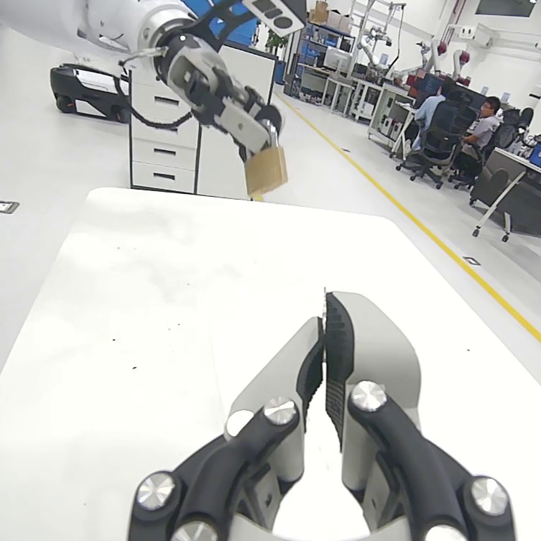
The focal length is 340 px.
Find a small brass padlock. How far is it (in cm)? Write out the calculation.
Position in the image: (264, 170)
Endpoints: (245, 176), (285, 165)
Size in the image = sqrt((285 - 245)**2 + (176 - 165)**2) = 41 px
Physical size ~ 3.8 cm
Distance = focal length * physical size / size in the image = 340 * 3.8 / 41 = 31.5 cm
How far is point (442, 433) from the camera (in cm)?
34.5
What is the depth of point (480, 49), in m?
5.988
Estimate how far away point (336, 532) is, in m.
0.250
